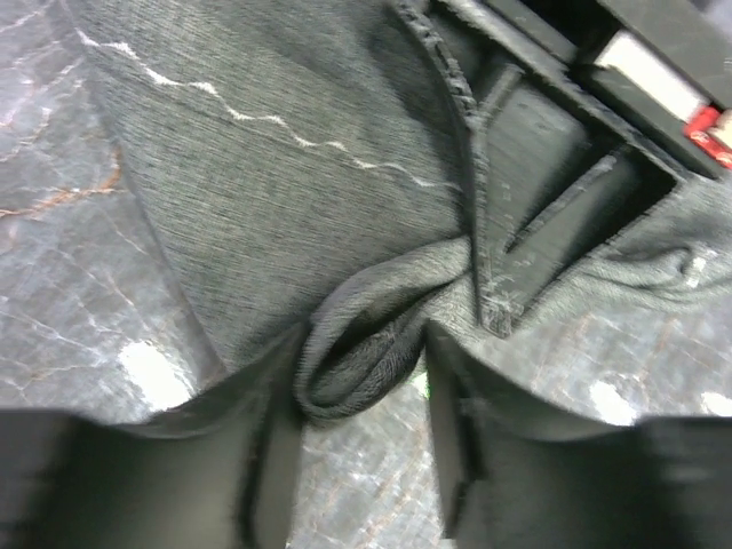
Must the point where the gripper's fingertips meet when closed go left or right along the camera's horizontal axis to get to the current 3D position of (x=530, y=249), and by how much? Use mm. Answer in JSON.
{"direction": "right", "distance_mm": 54}

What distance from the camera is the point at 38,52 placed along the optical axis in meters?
0.14

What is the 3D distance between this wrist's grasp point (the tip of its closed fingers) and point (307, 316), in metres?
0.03

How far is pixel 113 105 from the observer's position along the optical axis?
14.7 cm

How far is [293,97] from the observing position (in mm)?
163

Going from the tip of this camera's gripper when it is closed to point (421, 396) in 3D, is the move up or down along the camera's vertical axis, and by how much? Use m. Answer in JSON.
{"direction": "down", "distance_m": 0.030}

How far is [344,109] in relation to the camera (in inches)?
6.66

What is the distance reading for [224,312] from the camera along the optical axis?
157 mm

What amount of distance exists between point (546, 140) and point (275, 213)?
0.09 m

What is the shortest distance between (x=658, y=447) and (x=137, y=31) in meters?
0.18

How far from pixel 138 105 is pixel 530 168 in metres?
0.13

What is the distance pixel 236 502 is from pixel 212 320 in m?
0.10

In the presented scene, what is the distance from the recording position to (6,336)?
0.453ft

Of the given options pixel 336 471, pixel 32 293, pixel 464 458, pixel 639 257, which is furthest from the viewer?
pixel 639 257

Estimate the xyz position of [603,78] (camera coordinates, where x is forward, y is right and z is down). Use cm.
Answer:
(10.4, 5.4, -4.7)

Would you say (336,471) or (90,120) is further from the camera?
(336,471)

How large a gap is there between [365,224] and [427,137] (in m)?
0.04

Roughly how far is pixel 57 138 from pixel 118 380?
81 millimetres

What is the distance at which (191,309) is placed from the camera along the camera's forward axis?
15.4cm

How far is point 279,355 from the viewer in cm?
11.2

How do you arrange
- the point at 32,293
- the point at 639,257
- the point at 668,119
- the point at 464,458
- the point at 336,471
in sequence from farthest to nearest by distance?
the point at 639,257
the point at 336,471
the point at 32,293
the point at 668,119
the point at 464,458

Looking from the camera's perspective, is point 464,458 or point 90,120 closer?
point 464,458

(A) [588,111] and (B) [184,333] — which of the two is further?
(B) [184,333]

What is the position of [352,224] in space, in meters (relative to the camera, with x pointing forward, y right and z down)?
(0.170, -0.007, -0.020)

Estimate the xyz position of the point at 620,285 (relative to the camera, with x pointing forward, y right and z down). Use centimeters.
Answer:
(19.9, 11.1, 0.4)

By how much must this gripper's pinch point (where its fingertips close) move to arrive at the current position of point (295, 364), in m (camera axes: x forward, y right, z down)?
(-0.039, -0.017, 0.003)

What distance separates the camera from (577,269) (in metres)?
0.15
